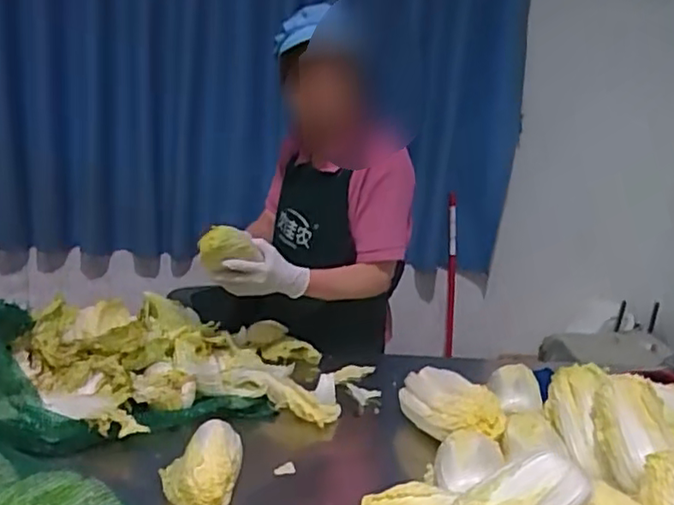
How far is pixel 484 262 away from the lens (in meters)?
2.142

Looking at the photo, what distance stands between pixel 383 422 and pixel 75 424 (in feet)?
1.727

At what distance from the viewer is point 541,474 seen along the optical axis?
27.98 inches

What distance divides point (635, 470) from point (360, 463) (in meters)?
0.475

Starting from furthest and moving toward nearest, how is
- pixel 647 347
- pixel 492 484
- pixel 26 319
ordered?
pixel 647 347 > pixel 26 319 > pixel 492 484

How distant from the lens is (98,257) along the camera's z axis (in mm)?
1835

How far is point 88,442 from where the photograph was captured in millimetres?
962

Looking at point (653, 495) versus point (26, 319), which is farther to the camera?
point (26, 319)

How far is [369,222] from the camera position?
1291 millimetres

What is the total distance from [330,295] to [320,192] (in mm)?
242

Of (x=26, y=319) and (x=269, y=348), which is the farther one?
(x=269, y=348)

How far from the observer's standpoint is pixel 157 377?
107.9cm

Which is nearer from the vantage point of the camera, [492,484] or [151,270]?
[492,484]

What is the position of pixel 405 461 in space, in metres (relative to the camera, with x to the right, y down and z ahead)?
(0.119, 0.366, 1.111)

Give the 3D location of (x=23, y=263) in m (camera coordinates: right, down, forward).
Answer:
(-0.911, 0.031, 1.810)

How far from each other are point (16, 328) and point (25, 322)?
0.059ft

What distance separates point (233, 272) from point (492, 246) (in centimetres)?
127.3

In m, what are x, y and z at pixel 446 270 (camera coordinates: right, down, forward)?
(0.365, 0.058, 2.128)

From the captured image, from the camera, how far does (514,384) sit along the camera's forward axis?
1140 mm

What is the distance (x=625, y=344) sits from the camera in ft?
6.322

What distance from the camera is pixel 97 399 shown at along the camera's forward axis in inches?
38.88

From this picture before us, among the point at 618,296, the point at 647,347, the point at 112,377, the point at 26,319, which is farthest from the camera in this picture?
the point at 618,296

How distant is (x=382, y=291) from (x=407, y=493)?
0.533 m
